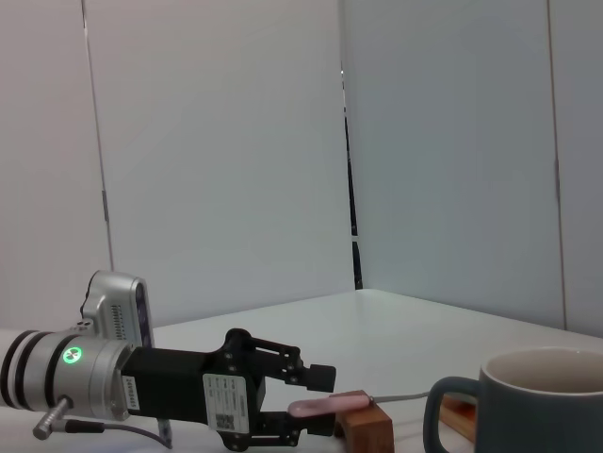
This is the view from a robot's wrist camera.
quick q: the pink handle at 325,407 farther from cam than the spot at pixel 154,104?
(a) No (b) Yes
a
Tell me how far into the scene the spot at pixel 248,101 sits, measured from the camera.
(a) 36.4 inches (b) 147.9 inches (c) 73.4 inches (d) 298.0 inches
a
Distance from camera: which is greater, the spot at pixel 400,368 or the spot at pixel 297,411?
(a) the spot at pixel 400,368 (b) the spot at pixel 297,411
a
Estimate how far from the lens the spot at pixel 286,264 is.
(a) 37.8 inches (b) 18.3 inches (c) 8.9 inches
a
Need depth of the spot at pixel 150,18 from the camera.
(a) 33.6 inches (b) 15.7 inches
a
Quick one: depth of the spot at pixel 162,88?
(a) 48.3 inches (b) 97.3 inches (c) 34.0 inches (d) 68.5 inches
c
